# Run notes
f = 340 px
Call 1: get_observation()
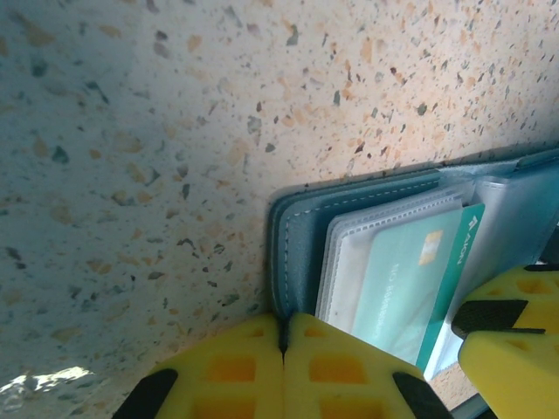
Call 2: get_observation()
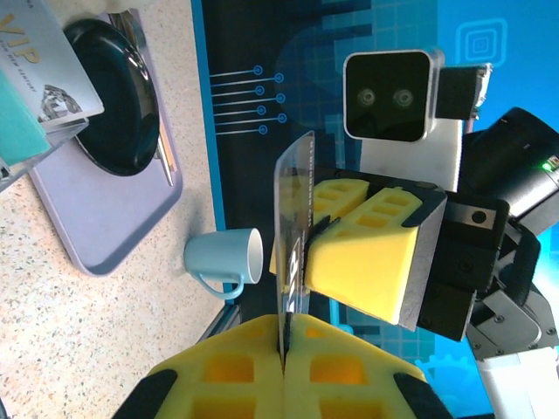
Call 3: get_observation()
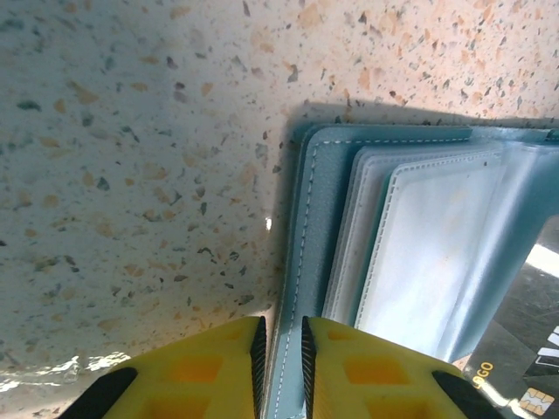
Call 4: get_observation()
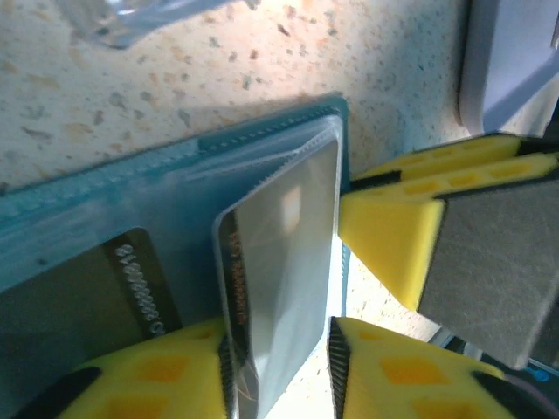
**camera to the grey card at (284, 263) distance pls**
around 9.6 cm

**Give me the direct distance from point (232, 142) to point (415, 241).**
around 5.6 cm

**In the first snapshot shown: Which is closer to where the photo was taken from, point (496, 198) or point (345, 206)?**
point (345, 206)

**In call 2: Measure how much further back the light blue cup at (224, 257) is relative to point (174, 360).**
around 42.3 cm

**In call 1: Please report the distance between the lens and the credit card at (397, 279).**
around 9.7 cm

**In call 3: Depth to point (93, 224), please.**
around 6.7 cm

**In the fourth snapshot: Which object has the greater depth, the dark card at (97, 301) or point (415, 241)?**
point (415, 241)

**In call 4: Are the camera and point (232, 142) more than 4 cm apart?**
yes

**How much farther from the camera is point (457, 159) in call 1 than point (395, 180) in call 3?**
3.1 cm

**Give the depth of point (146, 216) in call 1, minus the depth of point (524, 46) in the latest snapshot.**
-17.5 cm

